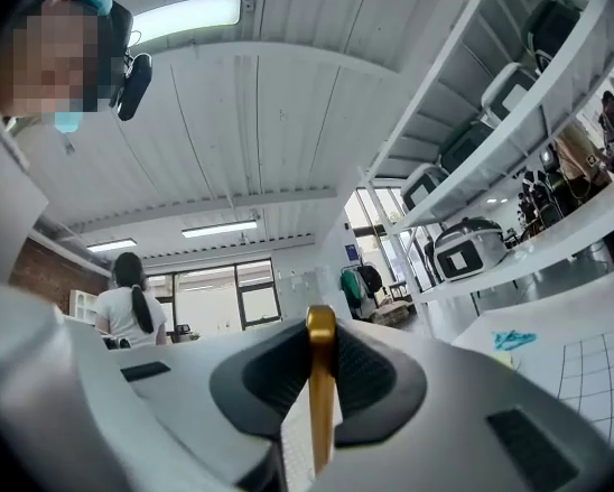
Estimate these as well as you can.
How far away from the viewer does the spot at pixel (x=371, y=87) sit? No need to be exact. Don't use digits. one hundred nineteen centimetres
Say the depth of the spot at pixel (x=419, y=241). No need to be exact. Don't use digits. four hundred fifty centimetres
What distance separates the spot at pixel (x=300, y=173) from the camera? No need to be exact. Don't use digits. two hundred nineteen centimetres
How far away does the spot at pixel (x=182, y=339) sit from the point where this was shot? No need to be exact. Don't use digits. two hundred eighty-five centimetres
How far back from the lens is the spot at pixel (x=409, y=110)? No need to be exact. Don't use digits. fifty-eight centimetres
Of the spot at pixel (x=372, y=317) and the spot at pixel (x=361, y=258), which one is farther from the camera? the spot at pixel (x=361, y=258)
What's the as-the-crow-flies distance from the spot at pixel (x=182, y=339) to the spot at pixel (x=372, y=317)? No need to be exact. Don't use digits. three hundred seventy-six centimetres
